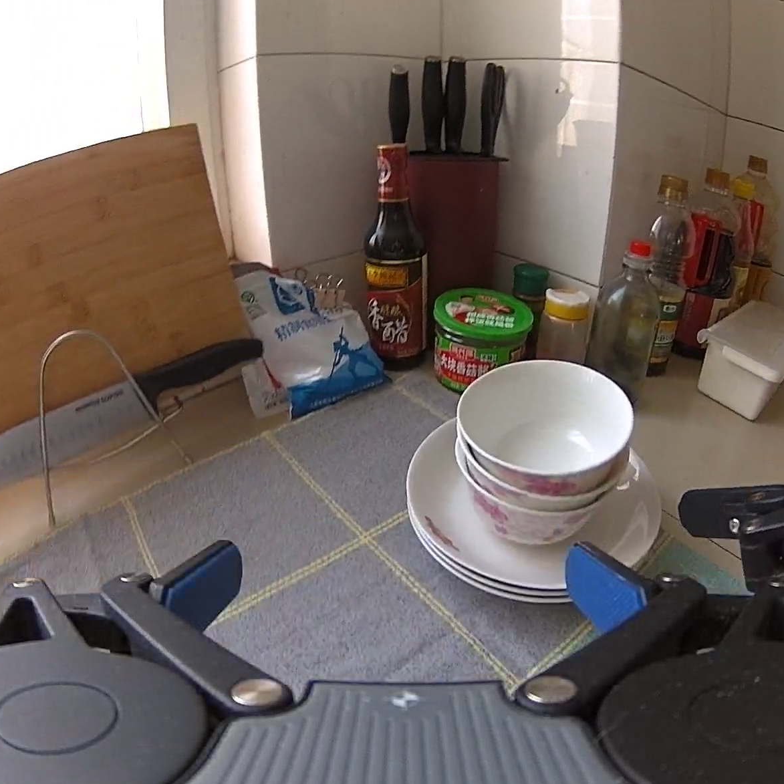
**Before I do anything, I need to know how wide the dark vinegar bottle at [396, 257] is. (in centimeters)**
6.3 centimeters.

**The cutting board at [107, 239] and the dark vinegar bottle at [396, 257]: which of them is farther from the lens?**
The dark vinegar bottle.

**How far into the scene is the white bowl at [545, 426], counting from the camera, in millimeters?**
336 millimeters.

